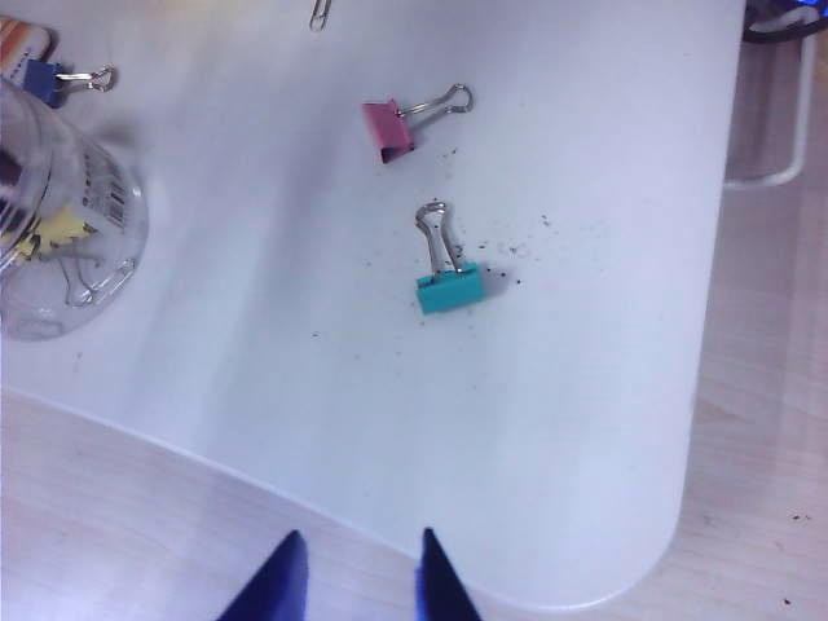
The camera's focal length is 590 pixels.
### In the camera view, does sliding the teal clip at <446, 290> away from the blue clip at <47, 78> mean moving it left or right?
right

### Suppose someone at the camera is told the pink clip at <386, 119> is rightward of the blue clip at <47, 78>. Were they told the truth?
yes

